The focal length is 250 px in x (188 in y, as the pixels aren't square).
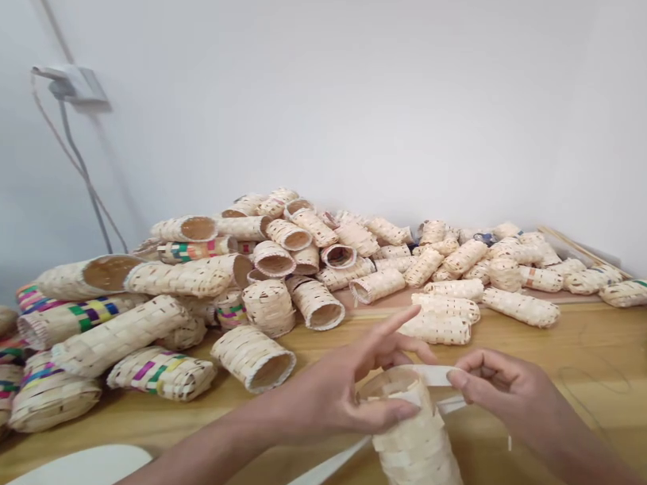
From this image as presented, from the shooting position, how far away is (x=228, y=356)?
377 millimetres

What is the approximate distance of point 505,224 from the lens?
560 millimetres

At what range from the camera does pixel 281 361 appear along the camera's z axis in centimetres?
39.1

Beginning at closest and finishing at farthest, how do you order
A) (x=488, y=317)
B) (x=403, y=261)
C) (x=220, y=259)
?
(x=488, y=317) → (x=220, y=259) → (x=403, y=261)

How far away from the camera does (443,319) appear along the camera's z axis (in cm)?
35.2

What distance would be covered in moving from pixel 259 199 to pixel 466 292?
53.4 centimetres

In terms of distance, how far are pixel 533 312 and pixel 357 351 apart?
13.36 inches

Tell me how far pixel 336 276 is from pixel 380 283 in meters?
0.097

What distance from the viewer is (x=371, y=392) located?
227mm

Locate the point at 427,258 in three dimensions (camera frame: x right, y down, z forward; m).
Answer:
(0.226, 0.048, 0.515)

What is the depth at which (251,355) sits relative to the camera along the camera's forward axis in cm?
35.8

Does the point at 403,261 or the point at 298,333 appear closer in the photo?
the point at 298,333

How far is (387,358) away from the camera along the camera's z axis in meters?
0.232

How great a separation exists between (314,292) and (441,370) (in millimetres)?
289

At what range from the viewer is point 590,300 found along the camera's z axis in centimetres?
38.6

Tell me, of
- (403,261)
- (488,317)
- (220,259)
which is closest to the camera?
(488,317)

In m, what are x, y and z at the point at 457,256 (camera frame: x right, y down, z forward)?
(0.276, 0.040, 0.472)

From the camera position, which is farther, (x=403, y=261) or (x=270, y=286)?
(x=403, y=261)

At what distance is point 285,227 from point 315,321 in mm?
238

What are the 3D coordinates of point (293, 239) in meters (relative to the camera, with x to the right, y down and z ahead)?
(-0.058, -0.009, 0.576)

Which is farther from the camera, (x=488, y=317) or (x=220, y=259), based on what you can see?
(x=220, y=259)

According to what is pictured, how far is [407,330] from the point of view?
1.213 feet

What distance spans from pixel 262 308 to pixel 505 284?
16.89 inches
